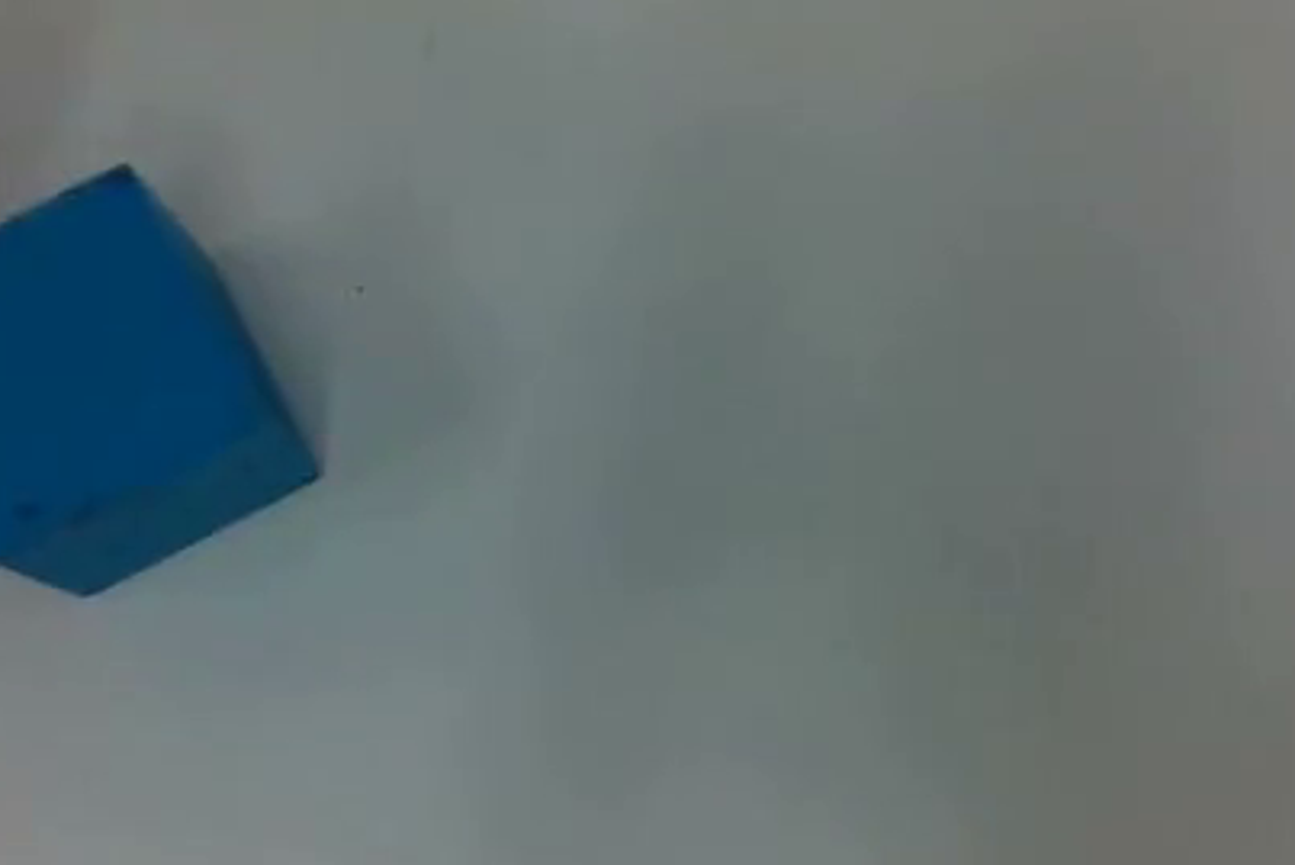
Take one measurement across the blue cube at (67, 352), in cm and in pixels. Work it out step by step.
Actual span ≈ 6.1 cm
Opposite edges: (2, 226), (171, 551)
Span in the image = √((171 - 2)² + (551 - 226)²) = 366 px
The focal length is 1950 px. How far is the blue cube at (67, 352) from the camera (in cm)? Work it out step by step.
Distance from the camera = focal length · actual span / span in the image = 1950 · 6.1 / 366 = 32.5 cm
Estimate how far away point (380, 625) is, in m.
0.356
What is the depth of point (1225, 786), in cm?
34.7
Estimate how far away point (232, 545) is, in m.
0.358
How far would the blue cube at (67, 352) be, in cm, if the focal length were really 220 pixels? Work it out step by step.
Distance from the camera = focal length · actual span / span in the image = 220 · 6.1 / 366 = 3.7 cm
